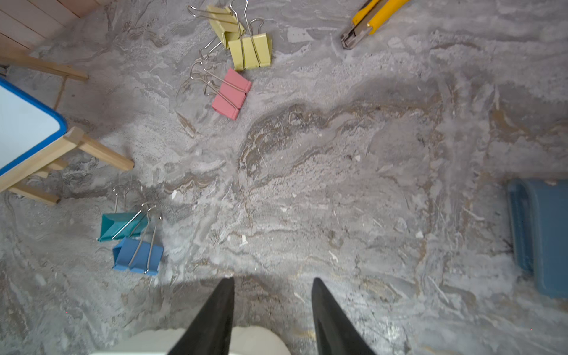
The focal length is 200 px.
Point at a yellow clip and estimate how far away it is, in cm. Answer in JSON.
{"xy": [263, 42], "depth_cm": 24.0}
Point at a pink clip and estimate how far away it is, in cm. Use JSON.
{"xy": [235, 95], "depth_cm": 25.0}
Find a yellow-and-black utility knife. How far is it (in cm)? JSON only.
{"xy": [364, 27], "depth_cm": 21.0}
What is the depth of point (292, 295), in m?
0.213
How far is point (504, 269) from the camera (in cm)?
16.5
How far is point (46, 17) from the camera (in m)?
0.426
